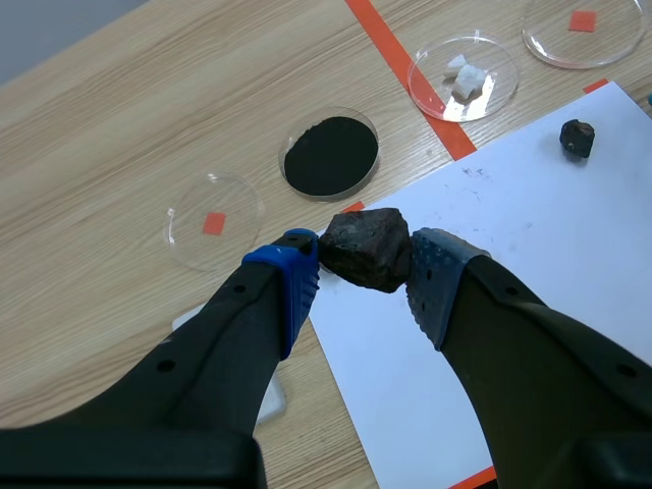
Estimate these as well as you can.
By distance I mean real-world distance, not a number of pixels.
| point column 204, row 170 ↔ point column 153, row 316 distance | 143 millimeters. |
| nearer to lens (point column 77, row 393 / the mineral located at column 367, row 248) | The mineral located at column 367, row 248. |
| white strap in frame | No. |
